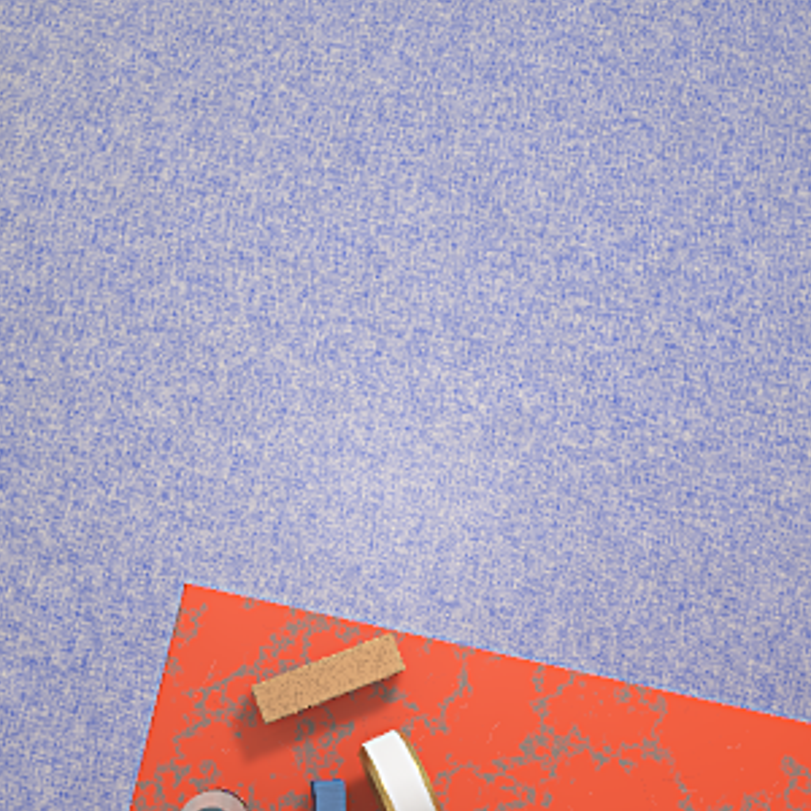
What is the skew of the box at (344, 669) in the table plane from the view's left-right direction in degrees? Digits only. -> 22
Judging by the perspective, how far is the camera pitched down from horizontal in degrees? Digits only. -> 73
